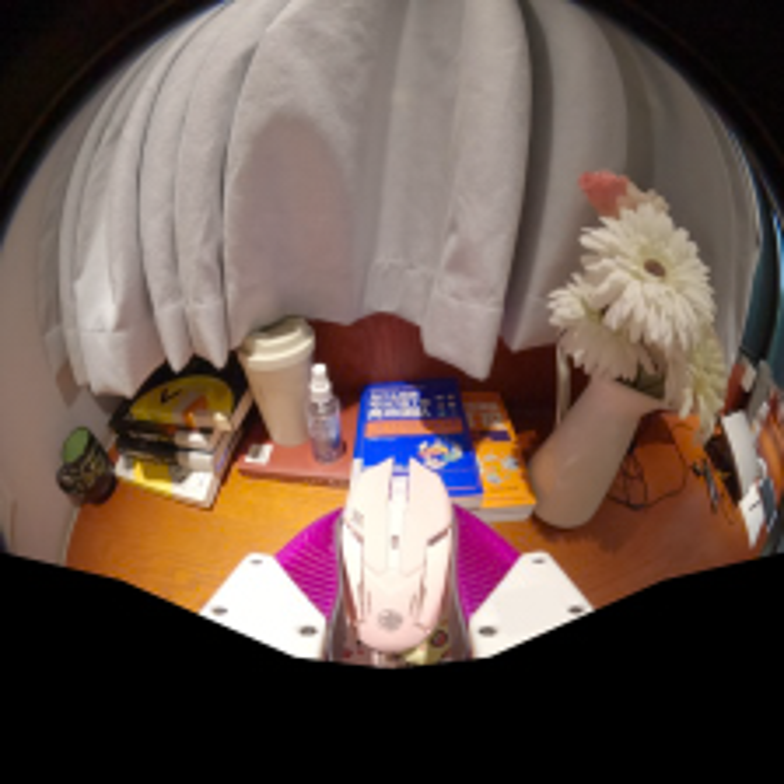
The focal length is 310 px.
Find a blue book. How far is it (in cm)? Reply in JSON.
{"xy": [421, 432], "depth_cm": 38.9}
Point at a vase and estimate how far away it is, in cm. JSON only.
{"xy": [582, 449], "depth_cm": 28.5}
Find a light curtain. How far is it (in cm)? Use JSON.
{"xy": [351, 176], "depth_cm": 23.0}
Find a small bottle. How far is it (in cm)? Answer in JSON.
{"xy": [323, 411], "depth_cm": 32.7}
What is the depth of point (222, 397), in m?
0.360
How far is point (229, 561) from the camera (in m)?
0.274
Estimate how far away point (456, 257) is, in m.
0.229
